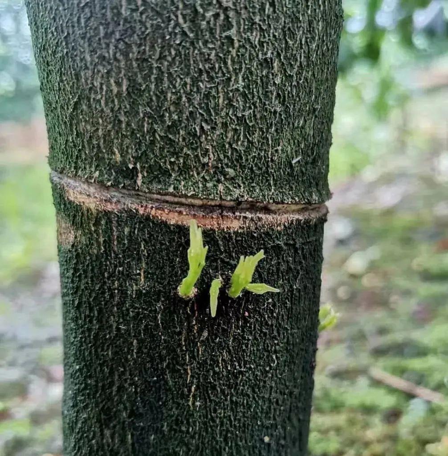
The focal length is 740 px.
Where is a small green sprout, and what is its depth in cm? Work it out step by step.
Position in the image: (194, 260)
Opposite edges: (188, 297), (195, 220)
Apparent size = √((195 - 188)² + (297 - 220)²) = 77 px
Real size ≈ 2.3 cm
Distance from the camera = focal length × real size / apparent size = 740 × 2.3 / 77 = 22.1 cm
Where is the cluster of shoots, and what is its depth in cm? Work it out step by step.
Position in the image: (216, 284)
Opposite edges: (188, 259), (277, 292)
Apparent size = √((277 - 188)² + (292 - 259)²) = 95 px
Real size ≈ 2.9 cm
Distance from the camera = focal length × real size / apparent size = 740 × 2.9 / 95 = 22.6 cm
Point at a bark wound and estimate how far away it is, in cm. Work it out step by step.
Position in the image: (188, 207)
Opposite edges: (51, 179), (325, 216)
Apparent size = √((325 - 51)² + (216 - 179)²) = 276 px
Real size ≈ 8.7 cm
Distance from the camera = focal length × real size / apparent size = 740 × 8.7 / 276 = 23.3 cm
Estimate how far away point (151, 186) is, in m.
0.226
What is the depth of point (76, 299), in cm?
24.8
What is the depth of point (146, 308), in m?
0.234
